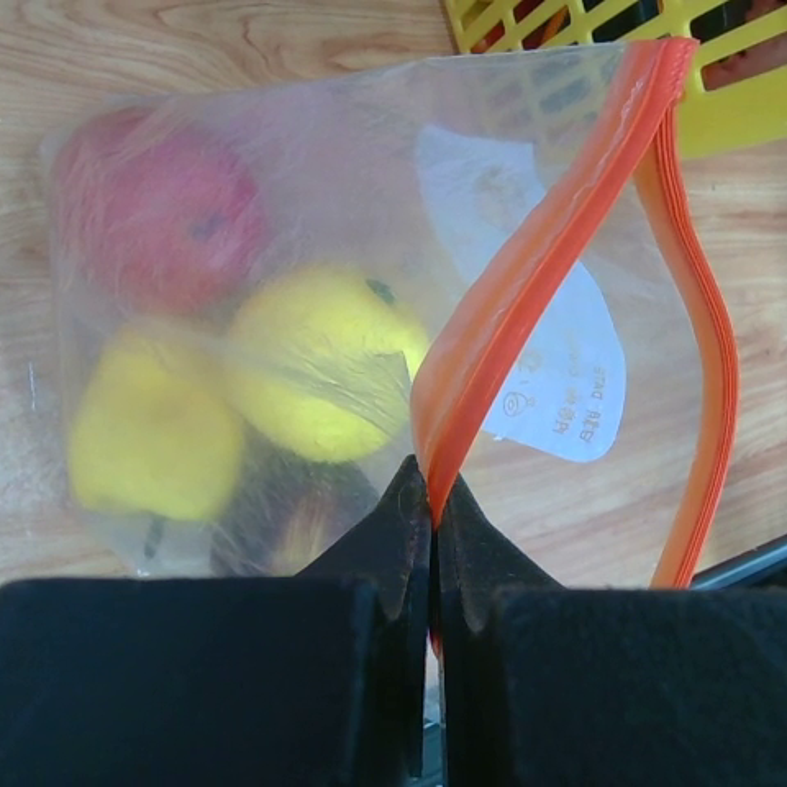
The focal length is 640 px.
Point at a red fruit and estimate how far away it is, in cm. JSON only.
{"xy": [158, 212], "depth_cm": 29.7}
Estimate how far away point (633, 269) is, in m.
0.43
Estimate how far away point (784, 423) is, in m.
0.51
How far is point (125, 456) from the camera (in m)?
0.26
